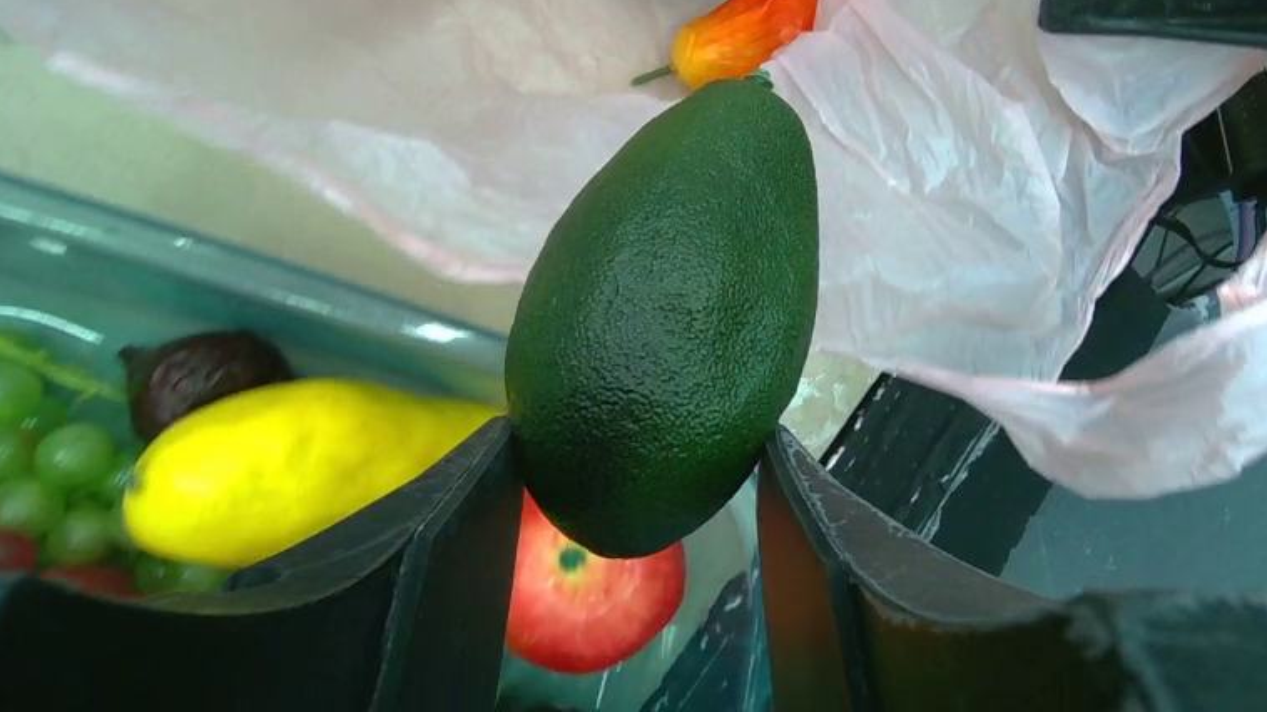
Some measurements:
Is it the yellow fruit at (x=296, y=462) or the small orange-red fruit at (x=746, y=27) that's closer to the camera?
the yellow fruit
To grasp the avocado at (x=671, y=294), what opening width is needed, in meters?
0.052 m
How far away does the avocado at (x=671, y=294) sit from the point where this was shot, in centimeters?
11.6 cm
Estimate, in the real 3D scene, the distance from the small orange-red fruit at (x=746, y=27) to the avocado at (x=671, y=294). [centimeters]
23.9 cm
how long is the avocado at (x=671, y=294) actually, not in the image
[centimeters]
9.0 cm
